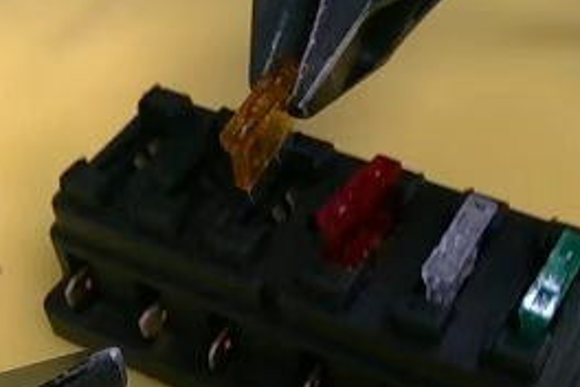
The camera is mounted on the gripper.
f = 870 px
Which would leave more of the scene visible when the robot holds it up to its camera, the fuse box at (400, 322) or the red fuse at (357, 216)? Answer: the red fuse
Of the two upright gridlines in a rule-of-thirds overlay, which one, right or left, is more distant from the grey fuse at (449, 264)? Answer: left
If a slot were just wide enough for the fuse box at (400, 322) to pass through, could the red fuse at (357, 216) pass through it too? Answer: yes
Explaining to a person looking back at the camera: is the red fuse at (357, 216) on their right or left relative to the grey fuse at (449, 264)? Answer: right
